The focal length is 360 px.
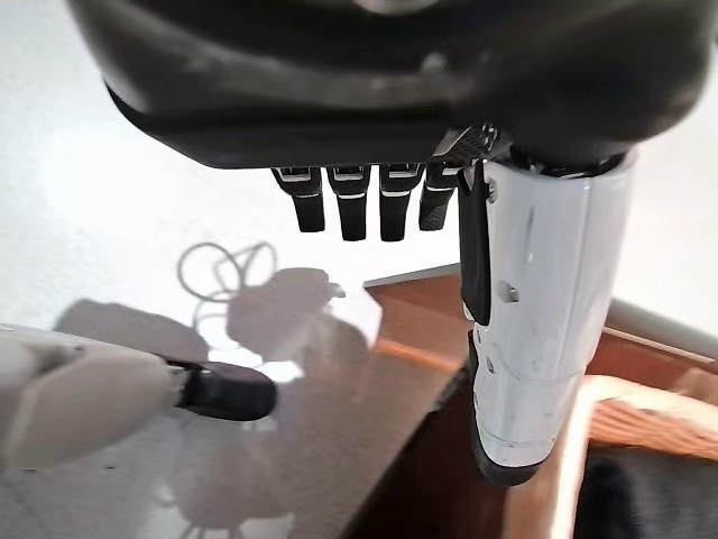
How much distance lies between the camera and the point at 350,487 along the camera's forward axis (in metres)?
0.478

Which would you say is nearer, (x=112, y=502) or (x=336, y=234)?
(x=112, y=502)

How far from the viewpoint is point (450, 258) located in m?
0.619

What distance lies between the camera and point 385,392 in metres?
0.525

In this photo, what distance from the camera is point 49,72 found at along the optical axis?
48.5cm

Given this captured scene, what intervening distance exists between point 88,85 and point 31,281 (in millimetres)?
275

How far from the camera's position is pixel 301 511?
0.451 metres

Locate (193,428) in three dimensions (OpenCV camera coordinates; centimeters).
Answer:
(-21.1, 19.8, 43.5)

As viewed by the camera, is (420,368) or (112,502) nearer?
(112,502)

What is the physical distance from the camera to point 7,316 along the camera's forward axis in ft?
1.341

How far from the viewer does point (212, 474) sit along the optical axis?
0.429 meters

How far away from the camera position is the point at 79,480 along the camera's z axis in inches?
15.28

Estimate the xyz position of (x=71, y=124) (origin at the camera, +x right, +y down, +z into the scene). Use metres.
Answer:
(-0.395, -0.184, 0.479)

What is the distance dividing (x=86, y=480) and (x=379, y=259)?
1.451ft

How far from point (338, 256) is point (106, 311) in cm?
30.2

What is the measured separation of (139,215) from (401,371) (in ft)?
1.378

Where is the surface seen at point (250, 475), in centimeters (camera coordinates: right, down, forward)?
(-14.5, 25.9, 44.2)

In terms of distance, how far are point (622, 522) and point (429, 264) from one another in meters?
0.481

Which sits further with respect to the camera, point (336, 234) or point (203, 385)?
point (336, 234)

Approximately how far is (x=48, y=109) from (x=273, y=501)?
57.9cm

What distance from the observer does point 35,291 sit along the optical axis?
422mm
